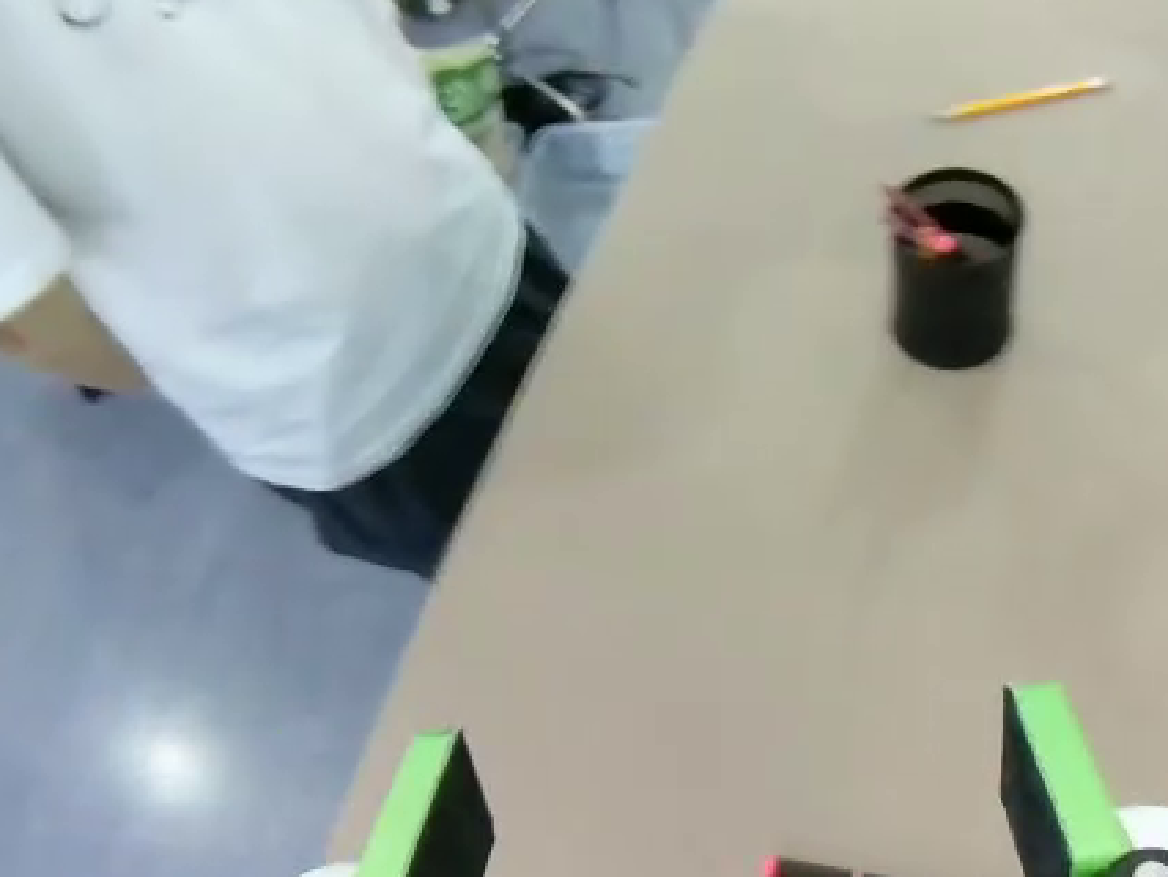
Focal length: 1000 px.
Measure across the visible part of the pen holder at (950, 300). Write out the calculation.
Actual size ~ 12.5 cm
Edge pixels: (941, 368), (965, 170)
Apparent size = sqrt((965 - 941)**2 + (368 - 170)**2) = 199 px
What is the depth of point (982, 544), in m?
0.555
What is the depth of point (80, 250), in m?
0.592
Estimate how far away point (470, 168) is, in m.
0.841
